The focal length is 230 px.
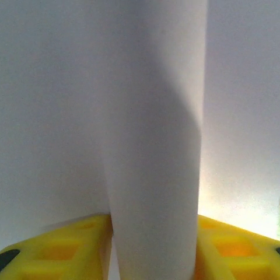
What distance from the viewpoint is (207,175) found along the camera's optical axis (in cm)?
9.6

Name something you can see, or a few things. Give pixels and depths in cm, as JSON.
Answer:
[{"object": "sheet", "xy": [41, 117], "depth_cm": 7.7}]

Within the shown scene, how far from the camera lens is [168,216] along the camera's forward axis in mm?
64

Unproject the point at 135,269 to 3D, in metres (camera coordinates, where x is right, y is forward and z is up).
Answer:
(-0.001, 0.071, -0.040)

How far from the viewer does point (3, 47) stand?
6.8 cm

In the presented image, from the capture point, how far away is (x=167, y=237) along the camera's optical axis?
2.57 inches

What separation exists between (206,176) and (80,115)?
5.7 centimetres

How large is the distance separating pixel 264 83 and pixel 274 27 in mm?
19

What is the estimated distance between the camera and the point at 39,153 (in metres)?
0.081

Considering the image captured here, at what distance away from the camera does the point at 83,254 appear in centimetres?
6.2

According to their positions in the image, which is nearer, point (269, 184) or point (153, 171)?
point (153, 171)

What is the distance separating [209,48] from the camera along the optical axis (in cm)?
7.7

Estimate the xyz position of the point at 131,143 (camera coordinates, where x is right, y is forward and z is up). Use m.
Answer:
(-0.002, 0.061, -0.001)

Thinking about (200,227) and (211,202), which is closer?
(200,227)

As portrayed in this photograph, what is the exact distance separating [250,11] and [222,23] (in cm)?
1.0

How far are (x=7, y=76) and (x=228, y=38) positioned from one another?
7.3cm

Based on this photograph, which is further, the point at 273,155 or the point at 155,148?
the point at 273,155

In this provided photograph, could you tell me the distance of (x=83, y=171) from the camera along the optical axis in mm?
86
